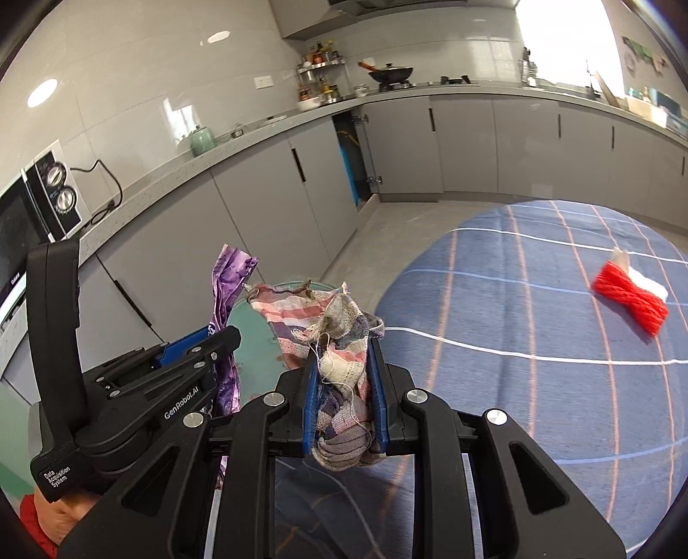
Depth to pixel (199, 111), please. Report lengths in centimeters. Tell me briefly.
About 103.4 cm from the camera.
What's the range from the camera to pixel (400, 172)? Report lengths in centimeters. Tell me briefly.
163.2 cm, roughly.
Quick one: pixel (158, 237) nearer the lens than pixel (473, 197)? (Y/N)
Y
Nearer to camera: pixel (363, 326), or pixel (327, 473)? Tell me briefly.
That would be pixel (363, 326).
